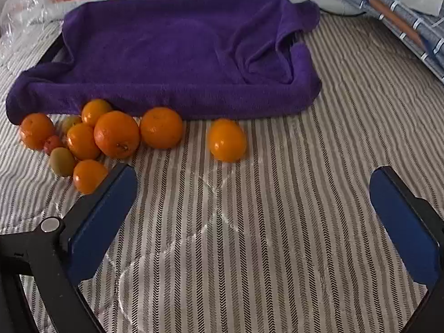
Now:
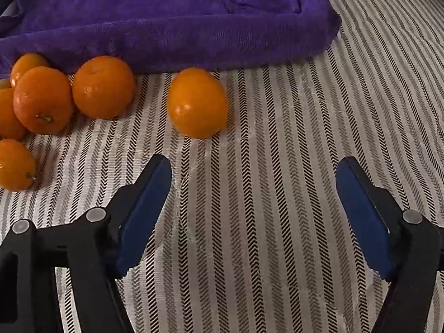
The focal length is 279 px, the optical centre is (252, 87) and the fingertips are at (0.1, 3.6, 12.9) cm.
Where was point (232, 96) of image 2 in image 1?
[247, 135]
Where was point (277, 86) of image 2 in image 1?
[276, 130]
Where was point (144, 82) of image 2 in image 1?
[187, 125]
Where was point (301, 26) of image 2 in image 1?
[292, 93]
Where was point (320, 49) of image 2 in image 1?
[306, 106]
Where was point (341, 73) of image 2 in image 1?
[319, 122]
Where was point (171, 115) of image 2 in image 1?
[210, 147]
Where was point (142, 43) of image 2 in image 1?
[188, 101]
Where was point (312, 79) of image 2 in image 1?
[299, 126]
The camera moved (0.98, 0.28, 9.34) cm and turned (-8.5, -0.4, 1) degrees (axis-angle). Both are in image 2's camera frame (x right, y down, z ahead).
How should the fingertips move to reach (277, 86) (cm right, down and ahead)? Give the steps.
Same point in image 1: (276, 130)
Lens distortion: small
Without the rotation = (276, 130) rotated by (8.5, 0.4, -1) degrees = (278, 88)
Disparity in y = 88 - 86 = 2 px, too small to triangulate
Estimated depth ≈ 17.1 cm
Right of the camera = (x - centre x) * depth / focal length = (277 - 252) * 17.1 / 279 = 1.5 cm
Down from the camera = (y - centre y) * depth / focal length = (86 - 87) * 17.1 / 279 = -0.1 cm
From the fingertips = (right, down, depth) - fingertips = (1.5, -0.1, 17.1) - (0.1, 3.6, 12.9) = (1.4, -3.7, 4.2) cm
Between the fingers? no
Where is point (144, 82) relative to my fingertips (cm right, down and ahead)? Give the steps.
Same point in image 1: (187, 125)
Lens distortion: too large to triangulate
Estimated depth ≈ 17.3 cm
Right of the camera ≈ -7.1 cm
Down from the camera ≈ -0.3 cm
From the fingertips = (right, down, depth) - fingertips = (-7.1, -0.3, 17.3) - (0.1, 3.6, 12.9) = (-7.2, -3.9, 4.4) cm
Between the fingers? no
